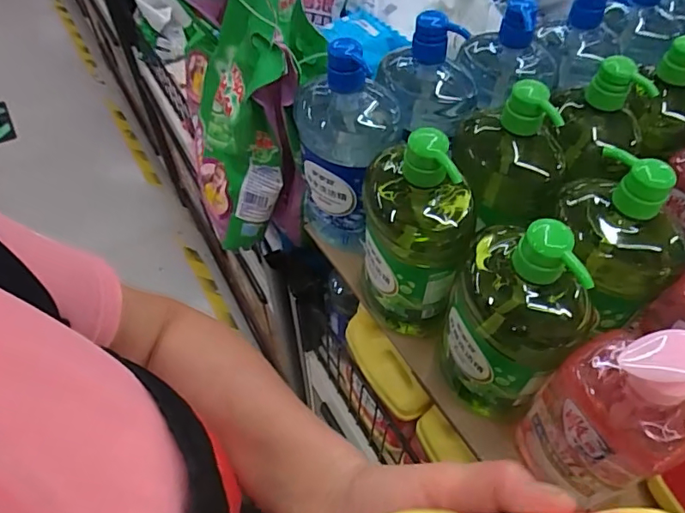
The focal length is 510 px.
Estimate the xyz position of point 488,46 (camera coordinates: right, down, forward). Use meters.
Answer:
(0.164, -0.234, 0.567)

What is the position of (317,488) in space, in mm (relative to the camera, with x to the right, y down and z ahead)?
(-13, 118, 258)

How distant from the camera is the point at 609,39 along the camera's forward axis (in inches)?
24.54

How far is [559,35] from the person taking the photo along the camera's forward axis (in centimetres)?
58.0

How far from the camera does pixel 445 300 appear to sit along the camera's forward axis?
1.627ft

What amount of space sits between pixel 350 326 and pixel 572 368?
0.322m

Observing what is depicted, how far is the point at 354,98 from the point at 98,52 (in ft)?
6.954

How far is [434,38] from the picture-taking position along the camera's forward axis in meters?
0.503

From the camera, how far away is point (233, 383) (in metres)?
0.325

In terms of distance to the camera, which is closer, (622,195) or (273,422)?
(273,422)

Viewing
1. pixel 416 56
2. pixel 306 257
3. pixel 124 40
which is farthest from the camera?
pixel 124 40

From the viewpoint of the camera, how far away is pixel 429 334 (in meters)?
0.552

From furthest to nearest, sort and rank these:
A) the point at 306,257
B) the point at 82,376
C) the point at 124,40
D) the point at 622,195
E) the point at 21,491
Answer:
the point at 124,40 > the point at 306,257 > the point at 622,195 > the point at 82,376 > the point at 21,491

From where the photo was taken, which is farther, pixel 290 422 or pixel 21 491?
pixel 290 422

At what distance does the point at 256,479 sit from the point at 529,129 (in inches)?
14.19

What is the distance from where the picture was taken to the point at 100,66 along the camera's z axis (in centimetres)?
227.0

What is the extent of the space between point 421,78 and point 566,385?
0.343 meters

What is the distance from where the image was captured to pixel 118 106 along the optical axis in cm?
218.6

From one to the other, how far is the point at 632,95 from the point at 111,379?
0.543 m

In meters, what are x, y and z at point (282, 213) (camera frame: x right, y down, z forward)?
(-0.086, -0.063, 0.755)

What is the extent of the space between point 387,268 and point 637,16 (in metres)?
0.442

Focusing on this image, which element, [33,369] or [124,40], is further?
[124,40]

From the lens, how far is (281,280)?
0.745 meters
